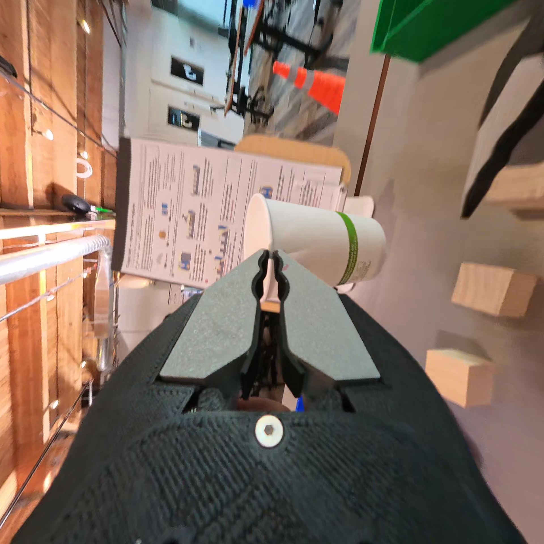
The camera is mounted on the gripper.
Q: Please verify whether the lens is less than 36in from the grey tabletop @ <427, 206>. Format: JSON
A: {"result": true}
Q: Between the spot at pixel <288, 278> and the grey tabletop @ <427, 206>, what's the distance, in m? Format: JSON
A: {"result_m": 0.404}
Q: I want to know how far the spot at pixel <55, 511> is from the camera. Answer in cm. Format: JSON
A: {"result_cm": 4.1}
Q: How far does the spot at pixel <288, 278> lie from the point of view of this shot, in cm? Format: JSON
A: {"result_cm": 10.5}
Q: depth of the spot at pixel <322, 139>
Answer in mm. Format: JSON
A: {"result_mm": 2282}
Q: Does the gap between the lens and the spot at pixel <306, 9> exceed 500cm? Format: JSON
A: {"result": false}
